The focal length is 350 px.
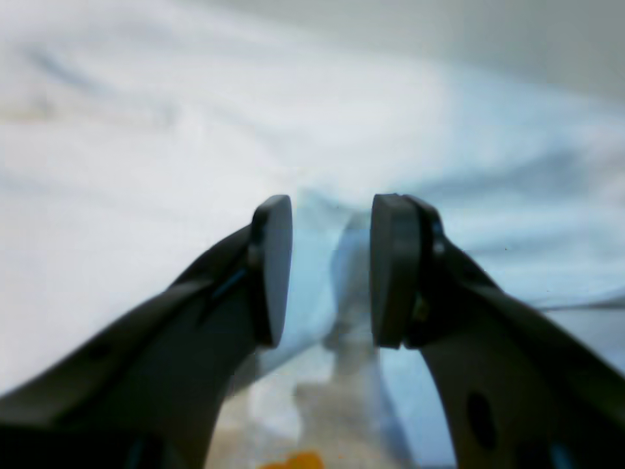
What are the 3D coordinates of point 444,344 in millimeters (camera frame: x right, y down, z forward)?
(32, 26, 82)

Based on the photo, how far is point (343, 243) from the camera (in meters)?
0.15

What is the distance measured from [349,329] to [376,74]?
4.52 inches

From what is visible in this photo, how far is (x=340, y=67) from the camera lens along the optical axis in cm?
16.0

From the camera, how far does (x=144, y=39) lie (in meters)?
0.15

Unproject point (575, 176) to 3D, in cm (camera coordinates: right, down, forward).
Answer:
(12.7, -2.8, 15.9)

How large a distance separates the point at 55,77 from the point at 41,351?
105 mm

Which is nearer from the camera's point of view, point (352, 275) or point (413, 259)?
point (413, 259)

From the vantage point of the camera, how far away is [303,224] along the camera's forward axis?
0.15m

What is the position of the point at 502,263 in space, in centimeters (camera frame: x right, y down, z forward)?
(8.5, 1.3, 15.1)

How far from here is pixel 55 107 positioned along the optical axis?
0.15m

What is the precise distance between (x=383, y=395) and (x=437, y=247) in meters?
0.09

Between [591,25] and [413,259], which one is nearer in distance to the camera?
[413,259]

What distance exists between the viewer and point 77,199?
145 mm

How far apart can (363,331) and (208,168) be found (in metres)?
0.09

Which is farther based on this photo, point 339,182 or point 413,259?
point 339,182

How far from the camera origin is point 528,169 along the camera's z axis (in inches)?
6.23

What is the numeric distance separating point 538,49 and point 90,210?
0.22m

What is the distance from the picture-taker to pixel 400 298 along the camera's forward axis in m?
0.09

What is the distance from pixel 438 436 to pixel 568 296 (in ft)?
0.28

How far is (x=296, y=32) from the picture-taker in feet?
0.53
